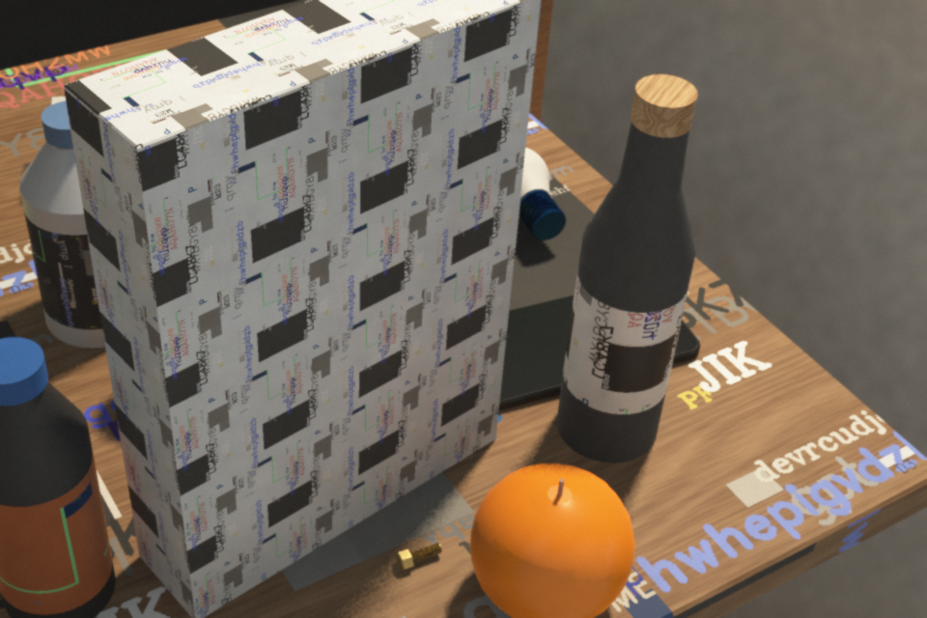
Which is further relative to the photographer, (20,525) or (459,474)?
(459,474)

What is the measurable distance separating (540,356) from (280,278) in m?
0.282

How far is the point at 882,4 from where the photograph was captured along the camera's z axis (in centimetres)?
98.4

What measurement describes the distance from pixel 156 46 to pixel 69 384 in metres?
0.397

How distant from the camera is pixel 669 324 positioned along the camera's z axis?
71.4 centimetres

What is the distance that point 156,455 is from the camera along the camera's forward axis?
2.015ft

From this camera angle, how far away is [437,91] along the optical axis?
22.99 inches

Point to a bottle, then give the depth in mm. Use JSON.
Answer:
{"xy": [632, 285], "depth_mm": 688}

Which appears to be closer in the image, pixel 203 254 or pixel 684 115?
pixel 203 254

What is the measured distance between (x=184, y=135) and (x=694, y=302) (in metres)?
0.469

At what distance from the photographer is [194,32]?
1.119 metres

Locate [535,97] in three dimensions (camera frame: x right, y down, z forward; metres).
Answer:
(0.136, -0.400, 2.529)

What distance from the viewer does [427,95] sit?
58.1 centimetres

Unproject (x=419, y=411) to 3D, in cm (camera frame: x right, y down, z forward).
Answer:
(-2.3, 5.5, 71.1)

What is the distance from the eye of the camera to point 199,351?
1.868 feet

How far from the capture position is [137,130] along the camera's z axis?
0.496 meters

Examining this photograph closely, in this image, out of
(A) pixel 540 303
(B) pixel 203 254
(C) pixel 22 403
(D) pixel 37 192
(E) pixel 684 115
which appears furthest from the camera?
(A) pixel 540 303

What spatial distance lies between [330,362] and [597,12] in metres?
0.751
